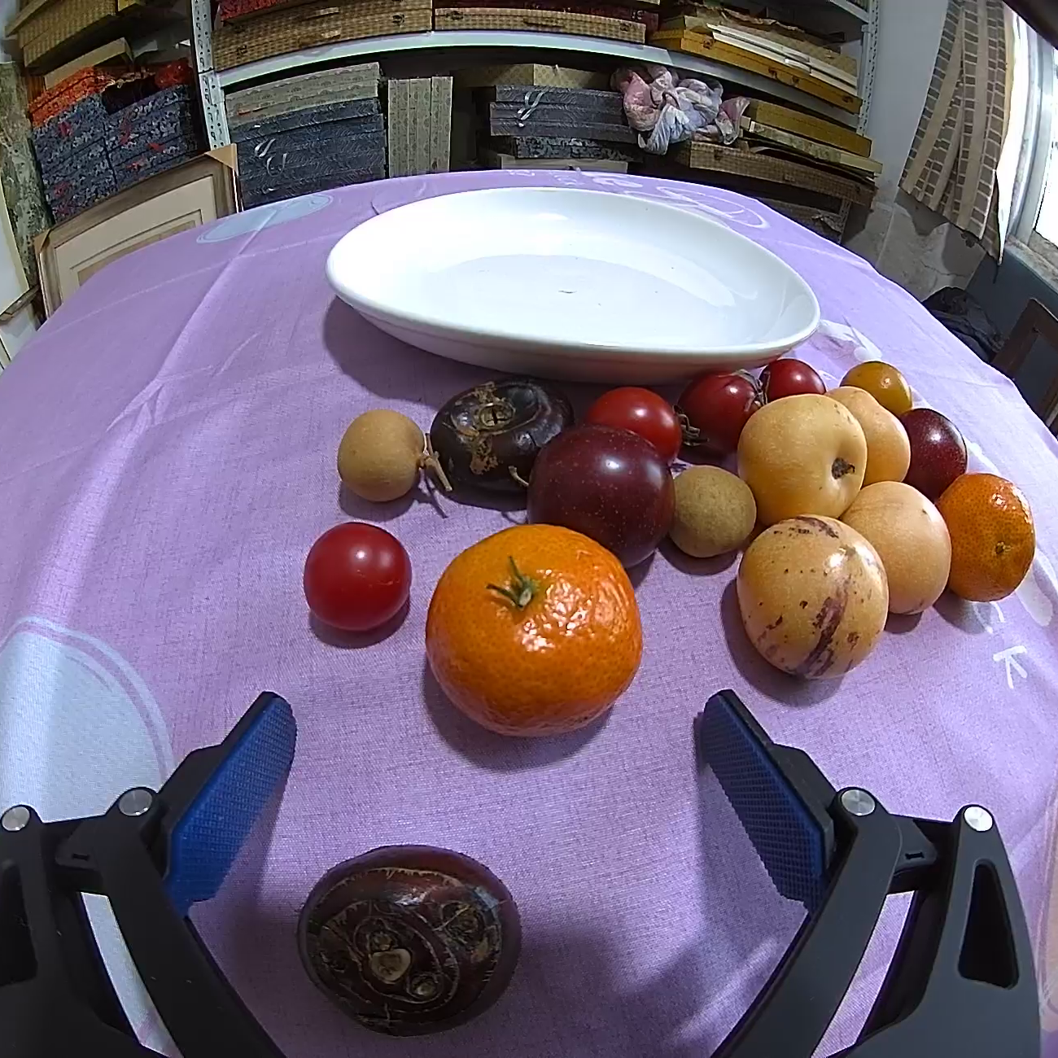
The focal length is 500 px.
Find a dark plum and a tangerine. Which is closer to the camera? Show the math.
Dark plum: at (602, 493), depth ≈ 11.7 cm
Tangerine: at (534, 627), depth ≈ 8.8 cm
Depths: 8.8 < 11.7
Closer to the camera: tangerine
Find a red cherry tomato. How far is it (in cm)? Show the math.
Pixel: (356, 575)
Edges: (357, 522), (357, 633)
Size in the image = 633 − 522 = 111 px
Physical size ≈ 2.7 cm
Distance = focal length × physical size / size in the image = 500 × 2.7 / 111 = 12.2 cm
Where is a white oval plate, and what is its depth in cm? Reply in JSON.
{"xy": [416, 314], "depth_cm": 15.9}
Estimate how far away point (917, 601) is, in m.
0.12
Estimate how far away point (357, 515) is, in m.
0.15
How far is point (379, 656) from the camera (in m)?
0.12
